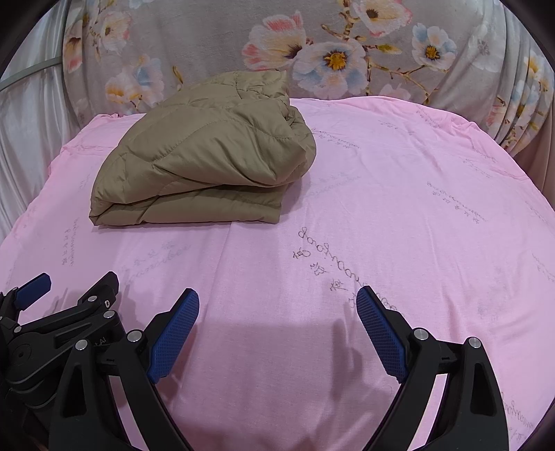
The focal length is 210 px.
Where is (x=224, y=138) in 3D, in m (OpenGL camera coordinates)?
(-0.045, 0.078, -0.160)

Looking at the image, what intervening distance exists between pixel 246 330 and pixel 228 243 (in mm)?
80

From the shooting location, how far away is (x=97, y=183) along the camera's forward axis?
0.567ft

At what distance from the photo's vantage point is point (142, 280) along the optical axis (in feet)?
0.507

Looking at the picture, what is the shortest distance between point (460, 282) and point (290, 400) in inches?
6.73

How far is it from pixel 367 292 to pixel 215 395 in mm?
105

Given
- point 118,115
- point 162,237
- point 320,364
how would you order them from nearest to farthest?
point 320,364 → point 162,237 → point 118,115

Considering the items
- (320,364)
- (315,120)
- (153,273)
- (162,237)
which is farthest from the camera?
(315,120)

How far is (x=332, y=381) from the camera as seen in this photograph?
0.326 feet

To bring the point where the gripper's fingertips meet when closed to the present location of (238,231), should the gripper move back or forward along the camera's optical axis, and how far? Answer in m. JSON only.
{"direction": "forward", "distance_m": 0.061}

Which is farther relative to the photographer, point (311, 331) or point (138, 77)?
point (138, 77)

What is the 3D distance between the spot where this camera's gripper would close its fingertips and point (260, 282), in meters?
0.028

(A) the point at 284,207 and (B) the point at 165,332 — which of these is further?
(A) the point at 284,207

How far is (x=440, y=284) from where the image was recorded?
0.140 m

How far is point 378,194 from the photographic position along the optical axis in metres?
0.229

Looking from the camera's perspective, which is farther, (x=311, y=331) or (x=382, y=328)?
(x=311, y=331)

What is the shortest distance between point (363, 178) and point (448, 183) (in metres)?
0.156

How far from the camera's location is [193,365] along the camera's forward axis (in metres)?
0.108

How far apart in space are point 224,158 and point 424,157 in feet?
1.147

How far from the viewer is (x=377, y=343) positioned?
0.081 meters

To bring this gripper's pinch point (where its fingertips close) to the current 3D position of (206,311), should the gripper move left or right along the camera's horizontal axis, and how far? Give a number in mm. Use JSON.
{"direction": "left", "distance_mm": 51}

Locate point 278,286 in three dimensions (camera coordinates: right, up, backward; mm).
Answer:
(-1, -38, -150)

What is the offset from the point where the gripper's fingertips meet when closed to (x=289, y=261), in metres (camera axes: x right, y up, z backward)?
(0.007, 0.014, -0.037)

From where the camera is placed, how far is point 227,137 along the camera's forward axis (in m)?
0.162

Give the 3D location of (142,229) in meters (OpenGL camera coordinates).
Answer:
(-0.149, 0.004, -0.201)

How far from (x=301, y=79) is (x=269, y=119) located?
48.8 centimetres

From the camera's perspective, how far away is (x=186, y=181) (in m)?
0.169
